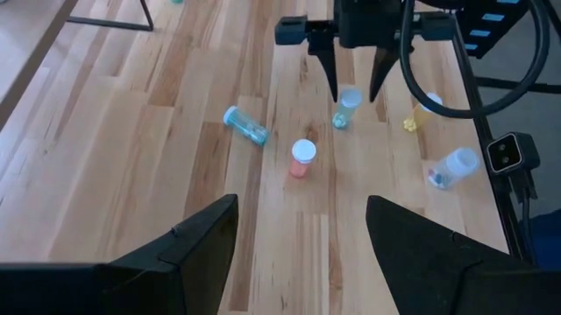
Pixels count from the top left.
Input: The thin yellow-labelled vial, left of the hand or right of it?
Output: right
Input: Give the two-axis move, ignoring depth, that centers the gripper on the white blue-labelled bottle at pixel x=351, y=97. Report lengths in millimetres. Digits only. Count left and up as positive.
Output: [-77, 7]
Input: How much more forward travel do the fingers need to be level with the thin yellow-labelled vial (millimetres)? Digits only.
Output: 309
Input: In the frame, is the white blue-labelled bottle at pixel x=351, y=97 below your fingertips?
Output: no
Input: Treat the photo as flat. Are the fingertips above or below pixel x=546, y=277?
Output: above
